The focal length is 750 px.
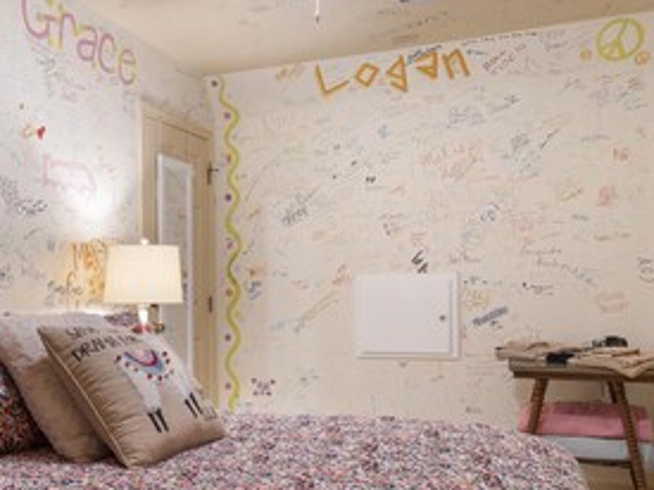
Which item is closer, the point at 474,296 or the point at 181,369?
the point at 181,369

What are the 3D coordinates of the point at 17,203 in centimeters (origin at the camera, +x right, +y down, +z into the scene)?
(-122, -16, 284)

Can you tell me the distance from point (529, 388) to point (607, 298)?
60 centimetres

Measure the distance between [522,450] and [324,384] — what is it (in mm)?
2311

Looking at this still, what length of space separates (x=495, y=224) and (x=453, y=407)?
1.01 metres

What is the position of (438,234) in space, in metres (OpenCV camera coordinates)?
(0.59, -0.05, 4.18)

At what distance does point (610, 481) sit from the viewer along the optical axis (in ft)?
12.9

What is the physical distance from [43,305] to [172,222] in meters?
1.19

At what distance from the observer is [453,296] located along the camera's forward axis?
4129 millimetres

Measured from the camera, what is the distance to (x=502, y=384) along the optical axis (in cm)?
404

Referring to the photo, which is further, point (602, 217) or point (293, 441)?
point (602, 217)

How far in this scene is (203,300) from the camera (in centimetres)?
434

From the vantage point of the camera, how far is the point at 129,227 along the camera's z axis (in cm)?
363

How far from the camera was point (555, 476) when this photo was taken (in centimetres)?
183

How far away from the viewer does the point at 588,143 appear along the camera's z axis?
159 inches

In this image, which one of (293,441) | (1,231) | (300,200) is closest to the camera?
(293,441)

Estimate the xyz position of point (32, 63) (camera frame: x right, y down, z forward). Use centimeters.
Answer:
(-121, -74, 298)

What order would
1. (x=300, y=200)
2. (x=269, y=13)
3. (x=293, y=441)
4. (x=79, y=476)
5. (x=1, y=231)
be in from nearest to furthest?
(x=79, y=476)
(x=293, y=441)
(x=1, y=231)
(x=269, y=13)
(x=300, y=200)

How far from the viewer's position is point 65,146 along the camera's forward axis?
3164 millimetres

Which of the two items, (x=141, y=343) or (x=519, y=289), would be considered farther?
(x=519, y=289)

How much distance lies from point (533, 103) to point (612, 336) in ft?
4.13

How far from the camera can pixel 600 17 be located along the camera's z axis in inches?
157

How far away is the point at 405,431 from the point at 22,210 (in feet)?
5.61
